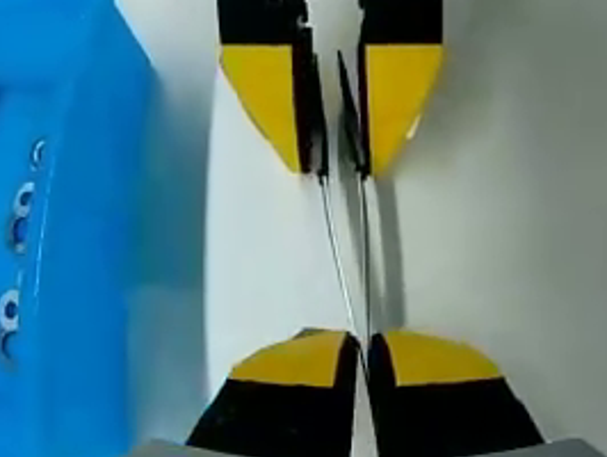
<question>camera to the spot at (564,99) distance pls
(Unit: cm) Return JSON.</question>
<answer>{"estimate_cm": 14.9}</answer>
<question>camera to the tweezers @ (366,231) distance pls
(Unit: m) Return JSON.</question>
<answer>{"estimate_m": 0.150}</answer>
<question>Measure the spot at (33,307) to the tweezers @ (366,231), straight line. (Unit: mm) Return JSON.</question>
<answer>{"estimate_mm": 99}</answer>
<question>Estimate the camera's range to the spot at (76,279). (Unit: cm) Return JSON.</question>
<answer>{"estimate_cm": 12.5}</answer>
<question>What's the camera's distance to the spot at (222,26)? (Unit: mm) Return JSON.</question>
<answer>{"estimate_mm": 121}</answer>
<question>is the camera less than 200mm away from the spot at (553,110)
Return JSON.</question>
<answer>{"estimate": true}</answer>
